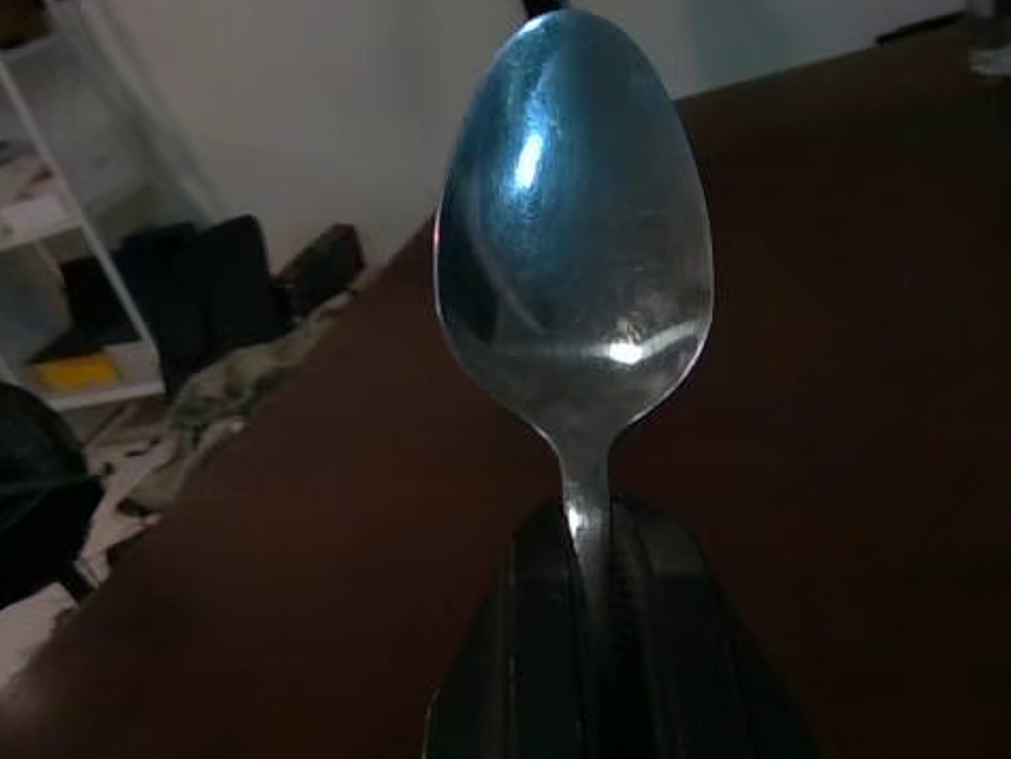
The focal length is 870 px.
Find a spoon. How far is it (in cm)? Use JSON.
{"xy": [574, 265], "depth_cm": 12.1}
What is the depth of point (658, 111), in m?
0.13
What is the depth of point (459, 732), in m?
0.07
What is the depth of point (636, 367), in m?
0.12
